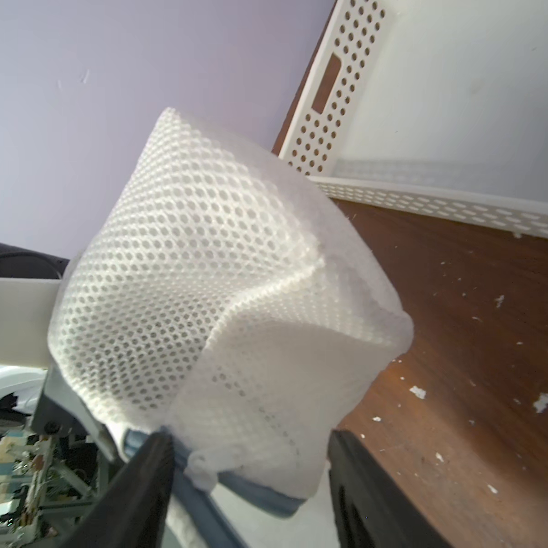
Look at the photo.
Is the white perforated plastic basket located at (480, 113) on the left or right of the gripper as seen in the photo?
right
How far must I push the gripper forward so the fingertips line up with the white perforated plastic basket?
around 25.0 cm
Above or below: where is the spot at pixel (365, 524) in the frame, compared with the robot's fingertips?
below
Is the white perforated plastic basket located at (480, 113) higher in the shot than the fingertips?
yes
